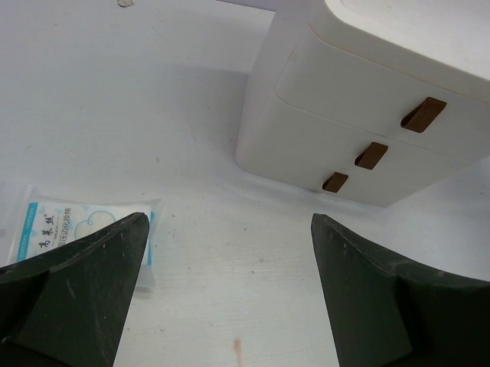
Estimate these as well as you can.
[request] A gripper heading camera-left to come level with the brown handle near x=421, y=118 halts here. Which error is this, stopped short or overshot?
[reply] Overshot.
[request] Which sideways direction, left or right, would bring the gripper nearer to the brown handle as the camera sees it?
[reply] Right.
